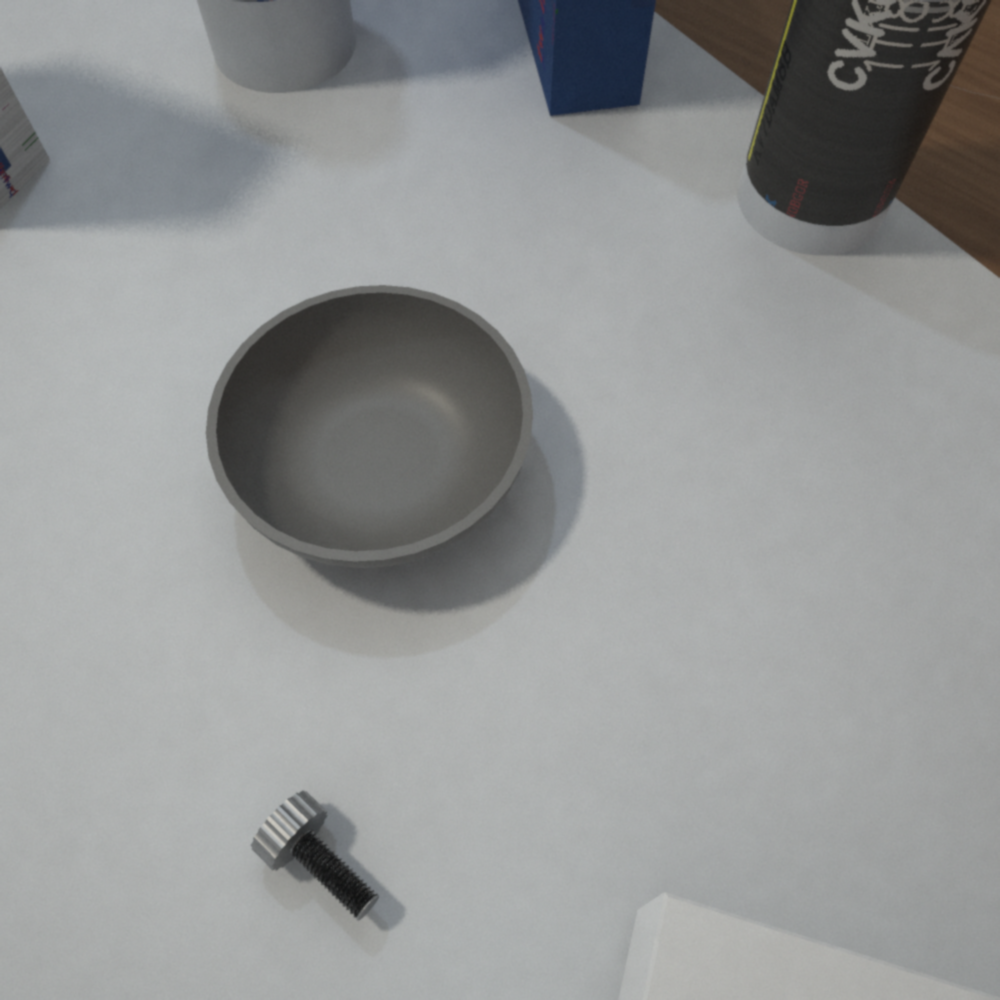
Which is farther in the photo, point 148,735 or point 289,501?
point 289,501

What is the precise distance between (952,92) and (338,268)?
0.862 feet

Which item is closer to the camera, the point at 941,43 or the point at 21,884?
the point at 21,884

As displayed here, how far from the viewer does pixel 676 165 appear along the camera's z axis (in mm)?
369

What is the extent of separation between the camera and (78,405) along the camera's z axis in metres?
0.318

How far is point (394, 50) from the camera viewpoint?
400mm

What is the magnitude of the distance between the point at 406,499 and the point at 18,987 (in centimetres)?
16.3

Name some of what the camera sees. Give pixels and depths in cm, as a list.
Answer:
- bowl [370, 425]: 30.9 cm

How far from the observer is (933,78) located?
283 mm

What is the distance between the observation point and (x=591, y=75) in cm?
36.7

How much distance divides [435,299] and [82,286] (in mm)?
137

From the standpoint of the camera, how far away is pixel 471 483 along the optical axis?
0.969 ft

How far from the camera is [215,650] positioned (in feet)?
0.912

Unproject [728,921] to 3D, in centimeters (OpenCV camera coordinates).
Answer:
(4.8, 8.9, 20.1)

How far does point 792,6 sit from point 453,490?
0.182m

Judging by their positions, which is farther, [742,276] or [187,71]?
[187,71]

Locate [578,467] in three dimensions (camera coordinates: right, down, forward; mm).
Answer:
(25, -10, 306)

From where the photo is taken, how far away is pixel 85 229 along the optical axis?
1.161 ft
